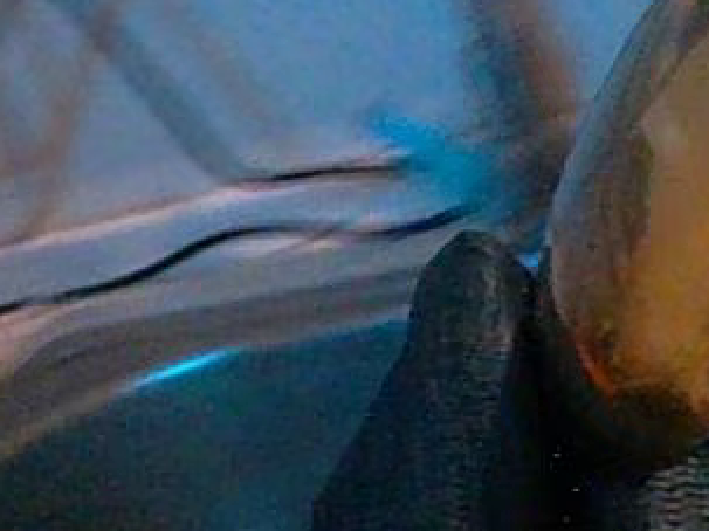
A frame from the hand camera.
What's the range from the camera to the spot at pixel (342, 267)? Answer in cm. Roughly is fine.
Approximately 45 cm.
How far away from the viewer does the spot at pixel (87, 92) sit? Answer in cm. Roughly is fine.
Approximately 49 cm.
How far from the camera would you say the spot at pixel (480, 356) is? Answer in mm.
Approximately 70 mm.
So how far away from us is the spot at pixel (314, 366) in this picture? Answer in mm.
Approximately 409 mm.
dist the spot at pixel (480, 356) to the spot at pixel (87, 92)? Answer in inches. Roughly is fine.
Approximately 18 in.
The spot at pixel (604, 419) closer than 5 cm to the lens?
No.
